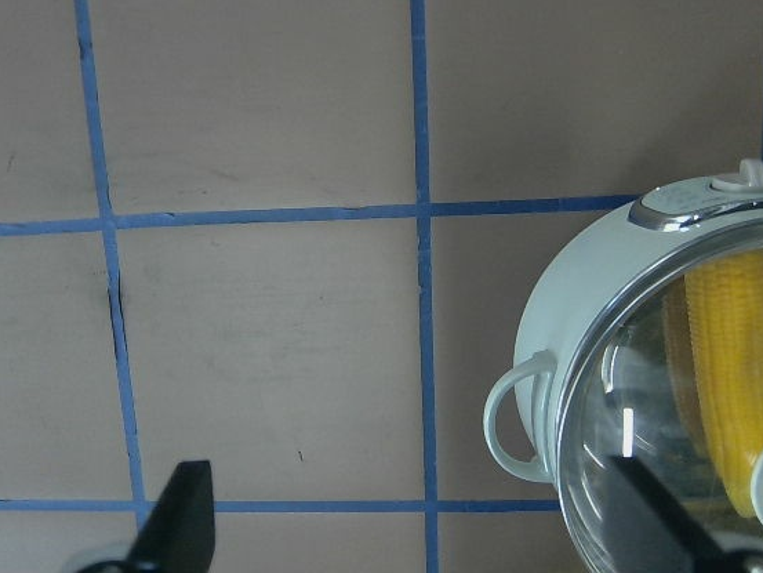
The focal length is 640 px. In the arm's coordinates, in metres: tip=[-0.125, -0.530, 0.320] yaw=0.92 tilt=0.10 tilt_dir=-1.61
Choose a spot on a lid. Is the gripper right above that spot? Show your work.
Lid: pixel (675, 385)
Where the gripper would land: (405, 250)
Offset right in the image ≈ 0.186 m
Offset up in the image ≈ -0.088 m
Image right, in the arm's axes = (cos(yaw), sin(yaw)) = (cos(0.92), sin(0.92)) = (0.606, 0.796)
Image up, in the arm's axes = (-sin(yaw), cos(yaw)) = (-0.796, 0.606)
Move = offset right * image right + offset up * image up = 0.186 * (0.606, 0.796) + (-0.088) * (-0.796, 0.606) = (0.183, 0.095) m
Target = tip + move = (-0.125, -0.530) + (0.183, 0.095) = (0.058, -0.435) m
Distance to move = sqrt(0.183^2 + 0.095^2) = 0.206 m
Lined up (within 0.02 m)? 0.206 >= 0.02, so no
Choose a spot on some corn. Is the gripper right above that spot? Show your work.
Corn: pixel (733, 293)
Where the gripper would land: (405, 250)
Offset right in the image ≈ 0.190 m
Offset up in the image ≈ -0.009 m
Image right, in the arm's axes = (cos(yaw), sin(yaw)) = (cos(0.92), sin(0.92)) = (0.606, 0.796)
Image up, in the arm's axes = (-sin(yaw), cos(yaw)) = (-0.796, 0.606)
Move = offset right * image right + offset up * image up = 0.190 * (0.606, 0.796) + (-0.009) * (-0.796, 0.606) = (0.122, 0.146) m
Target = tip + move = (-0.125, -0.530) + (0.122, 0.146) = (-0.003, -0.384) m
Distance to move = sqrt(0.122^2 + 0.146^2) = 0.190 m
Lined up (within 0.02 m)? 0.190 >= 0.02, so no
